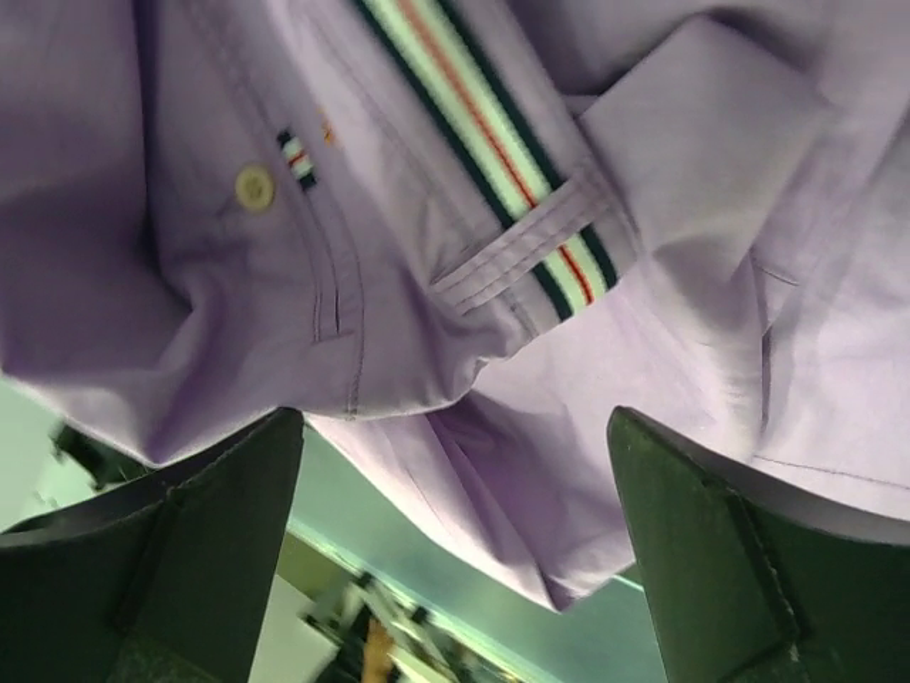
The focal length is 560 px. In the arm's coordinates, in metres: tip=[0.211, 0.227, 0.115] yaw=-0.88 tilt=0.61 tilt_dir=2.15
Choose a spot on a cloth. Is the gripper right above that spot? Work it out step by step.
Cloth: pixel (395, 199)
Where the gripper would land: (510, 354)
Error right in the picture: about -0.042 m
Error up in the picture: about 0.035 m
Picture right, in the arm's axes = (cos(yaw), sin(yaw)) = (cos(-0.88), sin(-0.88)) = (0.637, -0.771)
Picture up, in the arm's axes = (-sin(yaw), cos(yaw)) = (0.771, 0.637)
Move = error right * picture right + error up * picture up = -0.042 * (0.637, -0.771) + 0.035 * (0.771, 0.637) = (0.000, 0.055) m
New position = tip + move = (0.211, 0.227) + (0.000, 0.055) = (0.211, 0.282) m
Length of the move = sqrt(0.000^2 + 0.055^2) = 0.055 m
Lined up (within 0.02 m)? 0.055 >= 0.02, so no
